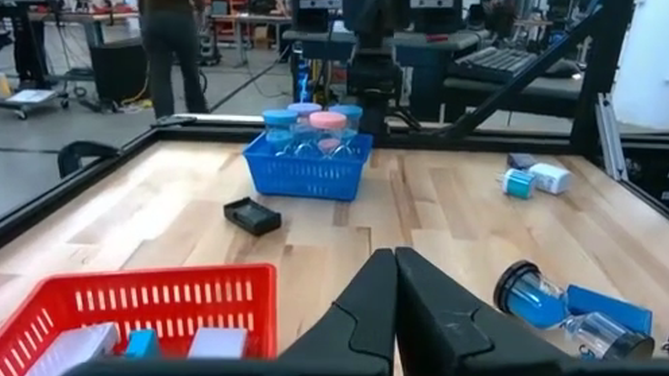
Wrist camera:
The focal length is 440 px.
Which object has the greater depth, the surface at [49, 47] or the surface at [633, 167]? Return JSON. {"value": "surface at [49, 47]"}
What's the depth to the surface at [615, 264]? (Unit: mm) No need to be exact. Return JSON. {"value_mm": 414}
Work out how far the surface at [176, 270] is from the camera's viewpoint. (Unit: mm) No need to be exact. Return JSON. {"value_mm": 304}
Estimate depth: the surface at [27, 162]. (Unit: mm) No need to be exact. Return JSON. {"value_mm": 2900}
